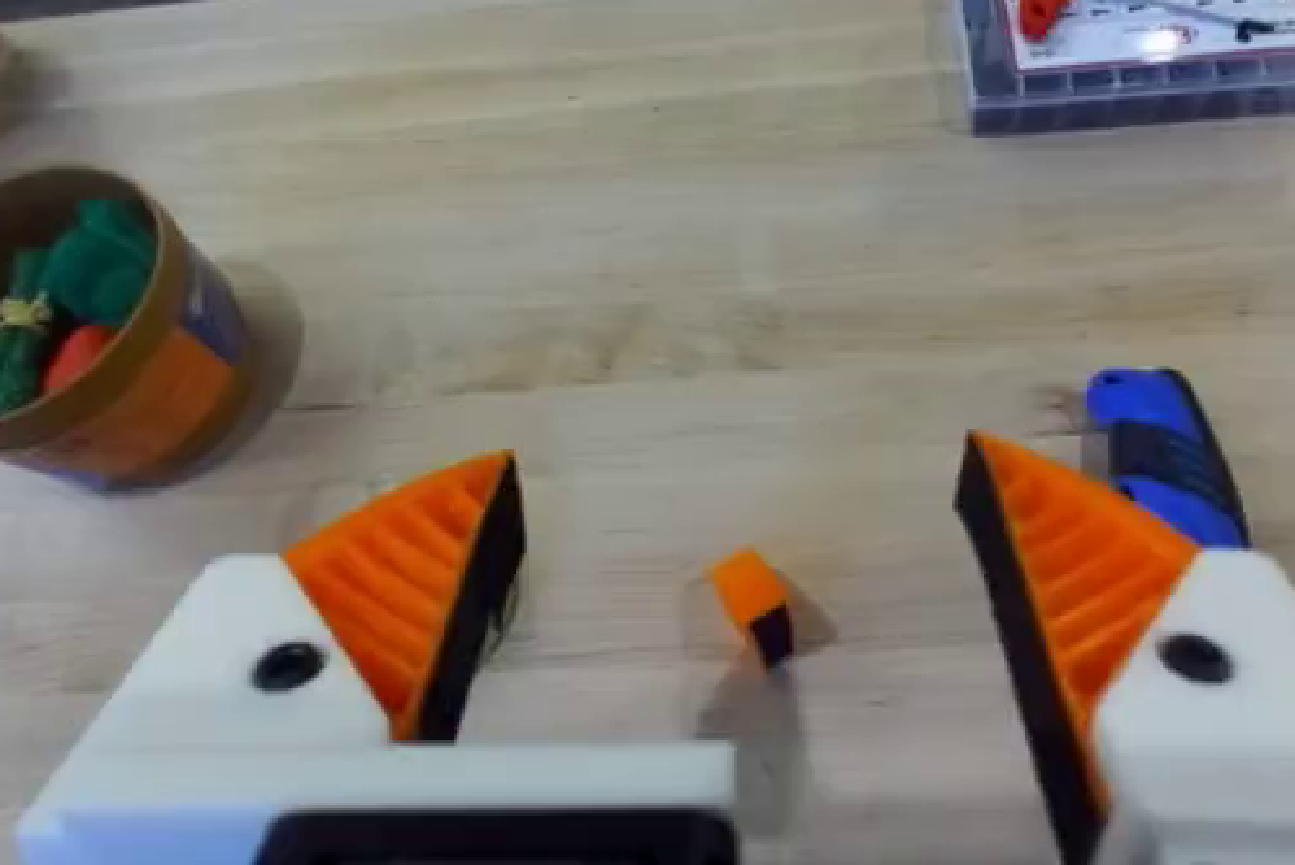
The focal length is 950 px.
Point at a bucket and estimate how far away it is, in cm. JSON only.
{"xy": [118, 432], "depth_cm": 42.1}
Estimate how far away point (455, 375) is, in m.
0.483
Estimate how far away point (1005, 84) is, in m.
0.483
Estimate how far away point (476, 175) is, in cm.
53.7
